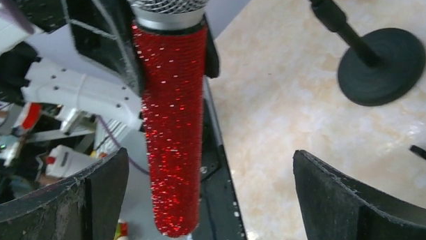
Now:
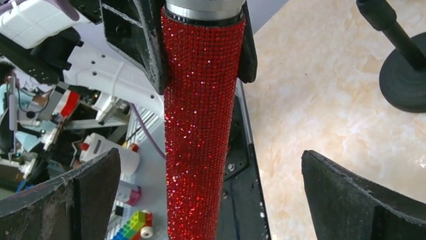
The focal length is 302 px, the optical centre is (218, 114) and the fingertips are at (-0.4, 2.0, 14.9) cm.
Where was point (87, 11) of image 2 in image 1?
[36, 19]
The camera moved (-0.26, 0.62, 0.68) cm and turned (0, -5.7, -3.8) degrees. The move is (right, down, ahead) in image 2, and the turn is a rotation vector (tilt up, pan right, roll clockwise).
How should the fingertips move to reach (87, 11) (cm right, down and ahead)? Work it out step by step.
Match in image 1: (36, 19)
Lens distortion: small
Without the rotation = (36, 19) rotated by (0, 5.7, 3.8) degrees = (81, 14)
Disparity in x = 81 - 87 = -6 px, too small to triangulate
Depth by eye ~ 30.9 cm
Right of the camera ~ -13.6 cm
Down from the camera ~ -10.6 cm
From the fingertips = (right, down, depth) - fingertips = (-13.6, -10.6, 30.9) - (-0.4, 2.0, 14.9) = (-13.2, -12.6, 16.0) cm
Between the fingers? no
